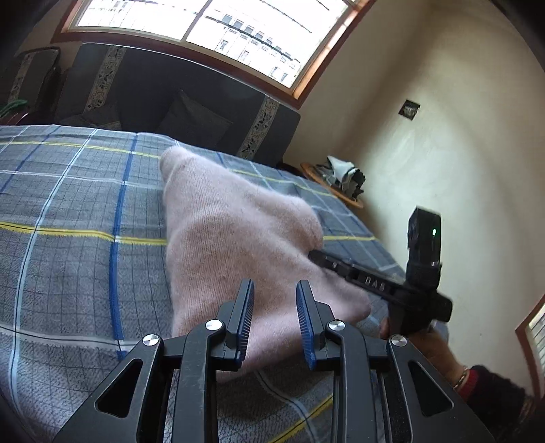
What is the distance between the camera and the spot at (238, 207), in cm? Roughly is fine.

approximately 20 centimetres

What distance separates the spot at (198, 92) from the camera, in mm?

approximately 900 millimetres

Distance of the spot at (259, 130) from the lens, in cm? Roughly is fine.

approximately 122 centimetres

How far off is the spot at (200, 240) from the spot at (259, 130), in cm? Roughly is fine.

approximately 125 centimetres

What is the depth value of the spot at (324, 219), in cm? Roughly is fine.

approximately 53 centimetres

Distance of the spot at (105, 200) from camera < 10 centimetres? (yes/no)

no

